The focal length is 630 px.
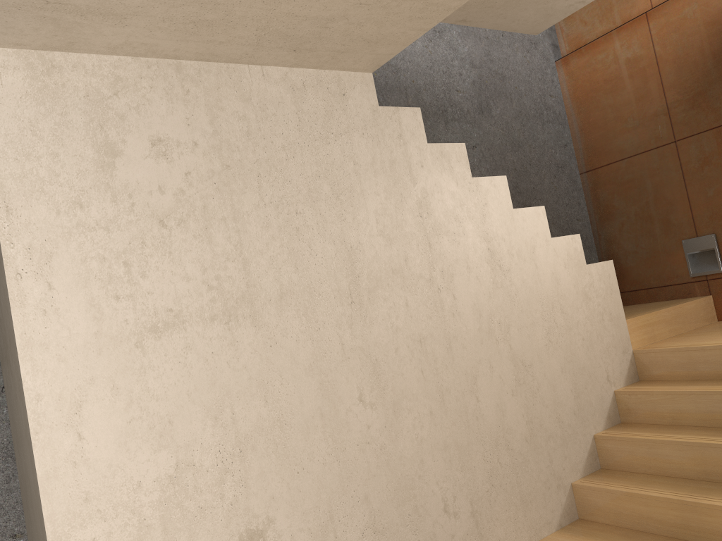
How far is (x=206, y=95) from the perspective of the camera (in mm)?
2432

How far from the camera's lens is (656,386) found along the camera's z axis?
339 cm

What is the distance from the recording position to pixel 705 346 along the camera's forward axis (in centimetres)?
330

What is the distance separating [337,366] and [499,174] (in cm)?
243

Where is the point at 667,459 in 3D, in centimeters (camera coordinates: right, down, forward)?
(148, 91, 301)

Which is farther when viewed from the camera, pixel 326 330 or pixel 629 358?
pixel 629 358

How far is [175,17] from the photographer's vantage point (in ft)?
6.83

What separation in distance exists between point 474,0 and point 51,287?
2.30 meters

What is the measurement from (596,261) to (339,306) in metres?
2.99

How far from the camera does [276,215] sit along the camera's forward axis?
2515 mm

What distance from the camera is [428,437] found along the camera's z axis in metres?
2.75

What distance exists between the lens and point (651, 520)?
2.84m

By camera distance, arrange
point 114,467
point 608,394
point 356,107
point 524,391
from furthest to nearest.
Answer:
point 608,394, point 524,391, point 356,107, point 114,467

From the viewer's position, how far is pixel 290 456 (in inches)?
93.8

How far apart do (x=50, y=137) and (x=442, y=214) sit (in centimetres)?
171

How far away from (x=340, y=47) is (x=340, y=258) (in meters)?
0.87

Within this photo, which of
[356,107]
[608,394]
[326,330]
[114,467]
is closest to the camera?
[114,467]

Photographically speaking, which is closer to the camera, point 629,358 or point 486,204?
point 486,204

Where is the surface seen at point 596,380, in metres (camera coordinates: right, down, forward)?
(1.29, 0.60, 3.43)

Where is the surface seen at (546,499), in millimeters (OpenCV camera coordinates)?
(915, 1127, 3079)

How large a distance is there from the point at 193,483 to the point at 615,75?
408 cm

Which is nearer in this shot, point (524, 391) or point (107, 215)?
point (107, 215)

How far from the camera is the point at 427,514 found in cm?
268
